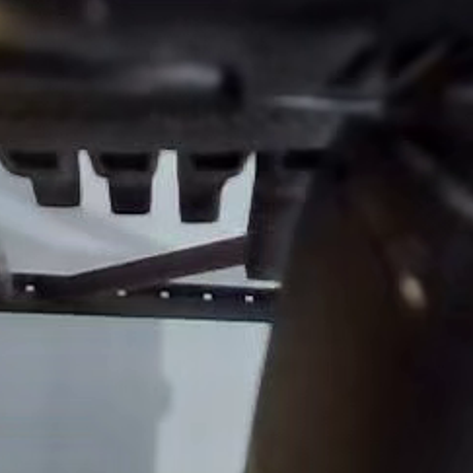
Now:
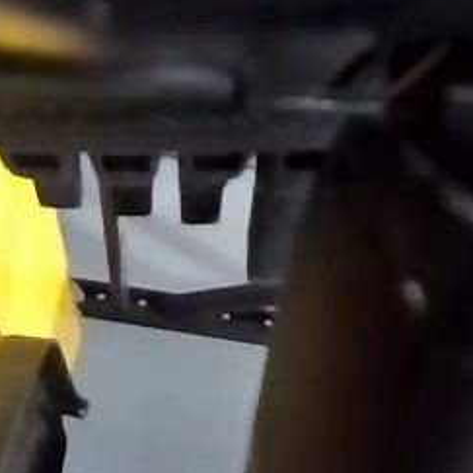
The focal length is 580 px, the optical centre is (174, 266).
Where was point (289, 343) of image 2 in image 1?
on the gripper
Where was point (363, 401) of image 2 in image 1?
on the gripper
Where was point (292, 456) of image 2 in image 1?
on the gripper
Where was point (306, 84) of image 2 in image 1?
on the gripper
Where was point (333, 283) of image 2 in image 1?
on the gripper
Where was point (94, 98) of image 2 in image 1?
on the gripper
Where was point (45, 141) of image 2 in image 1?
on the gripper
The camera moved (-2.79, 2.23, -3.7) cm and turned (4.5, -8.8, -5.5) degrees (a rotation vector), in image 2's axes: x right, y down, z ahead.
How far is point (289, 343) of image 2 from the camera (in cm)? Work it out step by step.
In image 1: it moves with the camera, so can't triangulate
Estimated depth ≈ 6.3 cm
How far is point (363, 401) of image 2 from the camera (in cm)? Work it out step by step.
In image 1: it moves with the camera, so can't triangulate
Estimated depth ≈ 5.4 cm
